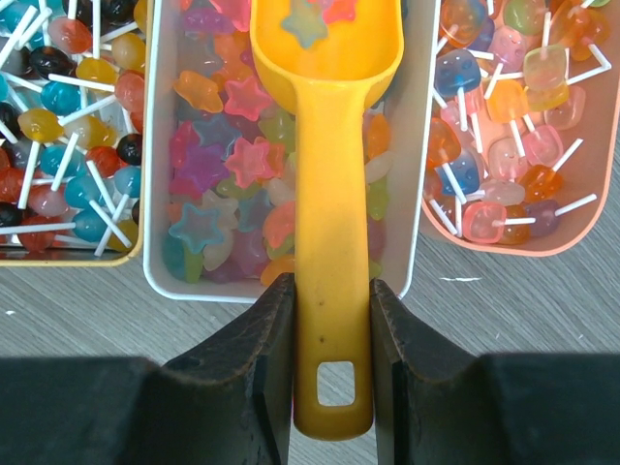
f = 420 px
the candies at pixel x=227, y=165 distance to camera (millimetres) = 187
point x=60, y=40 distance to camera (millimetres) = 176
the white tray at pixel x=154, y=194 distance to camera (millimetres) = 151
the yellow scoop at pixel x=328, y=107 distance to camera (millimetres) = 134
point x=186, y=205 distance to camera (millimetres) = 181
